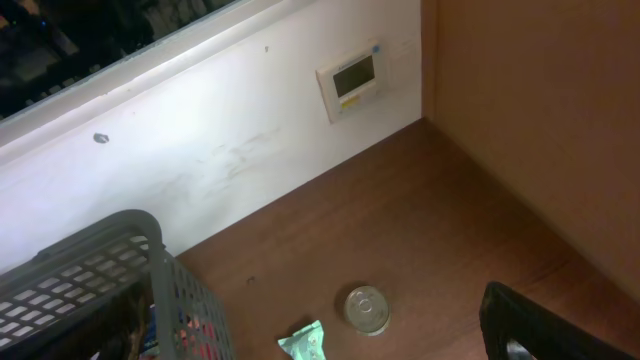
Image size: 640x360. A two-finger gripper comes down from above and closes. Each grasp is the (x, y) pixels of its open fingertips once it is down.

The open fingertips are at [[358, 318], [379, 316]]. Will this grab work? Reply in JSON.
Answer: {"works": false, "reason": "too_narrow"}

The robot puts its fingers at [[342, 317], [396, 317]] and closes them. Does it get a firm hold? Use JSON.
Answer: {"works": true}

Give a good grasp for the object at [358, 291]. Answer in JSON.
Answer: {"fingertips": [[343, 324], [391, 302]]}

